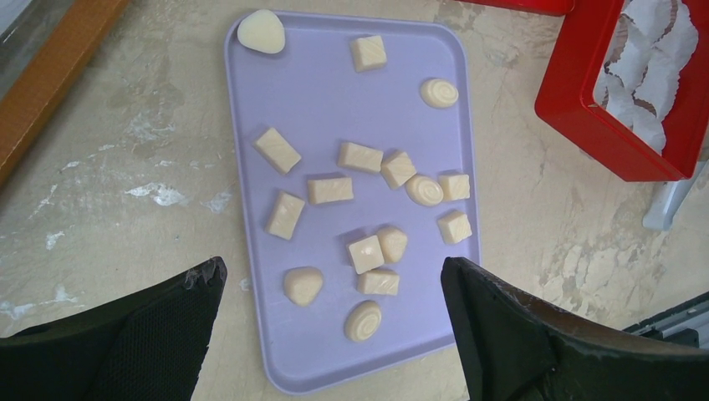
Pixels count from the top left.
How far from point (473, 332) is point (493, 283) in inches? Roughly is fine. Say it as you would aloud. One inch
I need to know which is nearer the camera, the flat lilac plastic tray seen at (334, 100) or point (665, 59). The flat lilac plastic tray seen at (334, 100)
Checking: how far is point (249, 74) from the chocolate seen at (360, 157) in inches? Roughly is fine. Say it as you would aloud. Four inches
